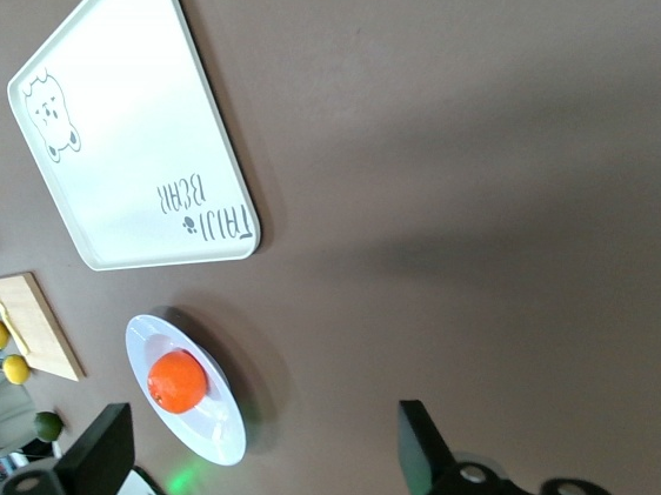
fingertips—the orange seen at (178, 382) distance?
I estimate 41.0cm.
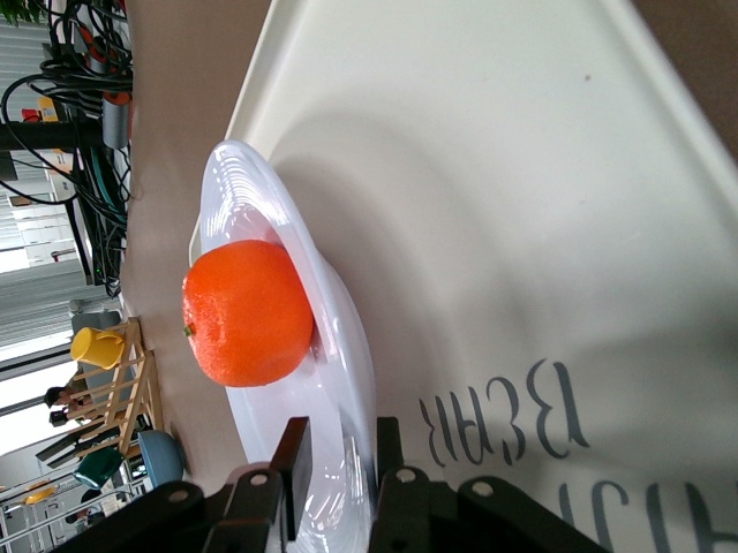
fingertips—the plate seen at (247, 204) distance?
I estimate 11.7cm.
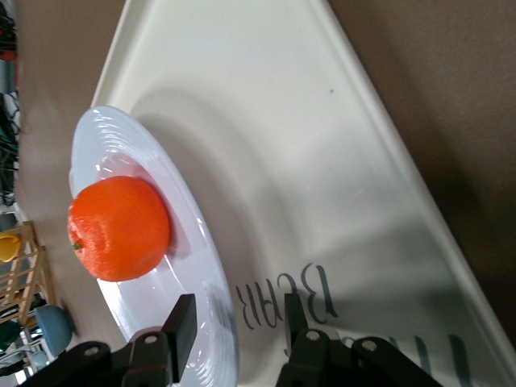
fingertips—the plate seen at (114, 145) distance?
I estimate 13.4cm.
